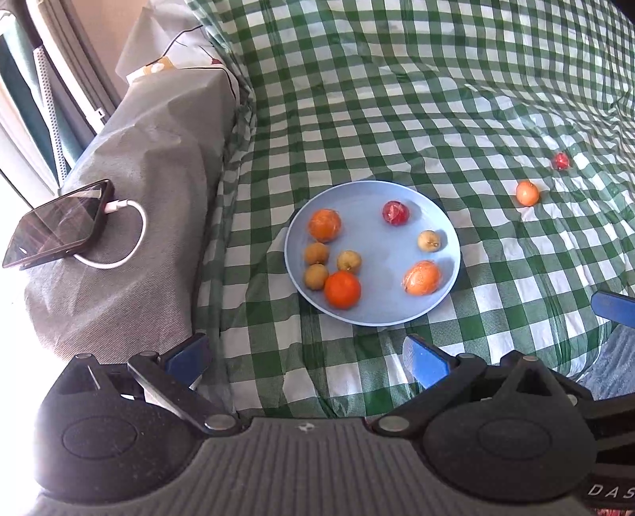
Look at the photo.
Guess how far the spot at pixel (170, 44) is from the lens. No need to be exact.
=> 18 in
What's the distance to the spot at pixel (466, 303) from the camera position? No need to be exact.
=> 11 in
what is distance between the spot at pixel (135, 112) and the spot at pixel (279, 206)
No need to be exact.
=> 10 in
